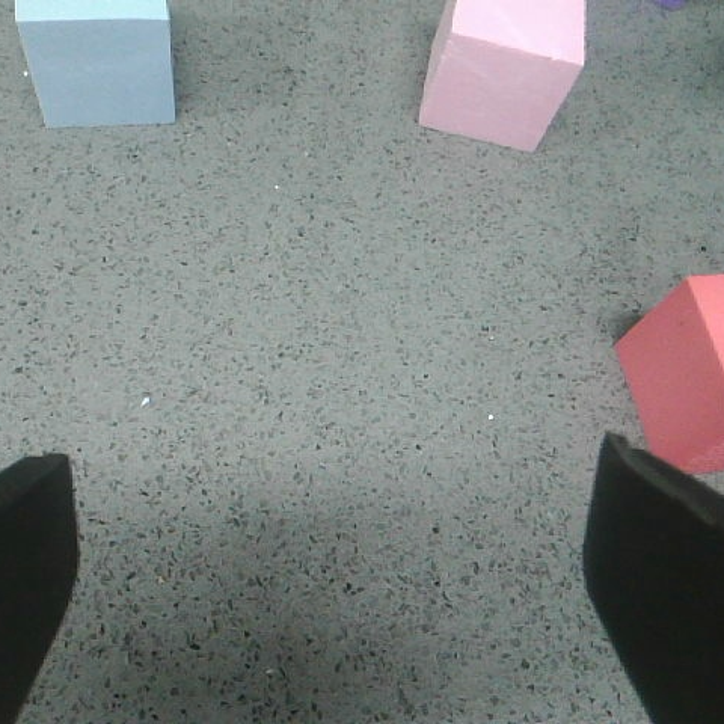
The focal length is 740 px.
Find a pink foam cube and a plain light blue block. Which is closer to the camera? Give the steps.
Pink foam cube: pixel (717, 362), depth: about 27.2 cm
Plain light blue block: pixel (97, 53), depth: about 31.7 cm
Compare the depths: 27.2 < 31.7
Closer to the camera: pink foam cube
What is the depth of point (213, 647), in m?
0.26
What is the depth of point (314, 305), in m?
0.32
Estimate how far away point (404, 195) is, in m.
0.36
